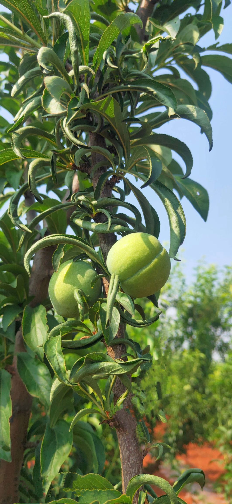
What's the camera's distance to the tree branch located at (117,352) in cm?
37.6 cm
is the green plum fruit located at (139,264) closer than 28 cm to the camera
no
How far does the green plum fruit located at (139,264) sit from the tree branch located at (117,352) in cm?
6.8 cm
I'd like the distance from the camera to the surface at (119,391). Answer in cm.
37.9 cm
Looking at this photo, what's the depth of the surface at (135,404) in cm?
37.6 cm
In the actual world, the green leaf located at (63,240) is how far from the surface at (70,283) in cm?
4.7 cm
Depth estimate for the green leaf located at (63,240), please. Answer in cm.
38.4 cm
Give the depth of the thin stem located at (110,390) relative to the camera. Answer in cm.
37.1 cm
